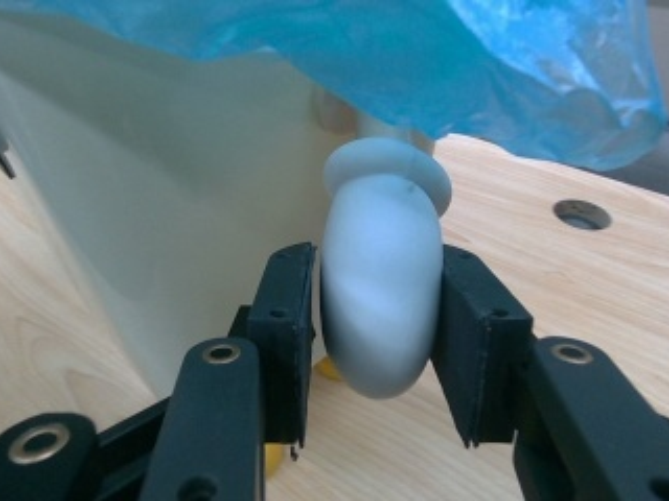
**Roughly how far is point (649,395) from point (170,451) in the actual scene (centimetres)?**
It's about 30.9 cm.

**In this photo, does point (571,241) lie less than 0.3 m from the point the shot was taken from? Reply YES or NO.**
NO.

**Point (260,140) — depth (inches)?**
I'd say 6.2 in.

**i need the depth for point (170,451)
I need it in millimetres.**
About 51 mm from the camera.

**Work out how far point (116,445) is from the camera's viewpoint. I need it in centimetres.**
Roughly 6.2 cm.

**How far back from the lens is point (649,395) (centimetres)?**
Close to 27.1 cm.

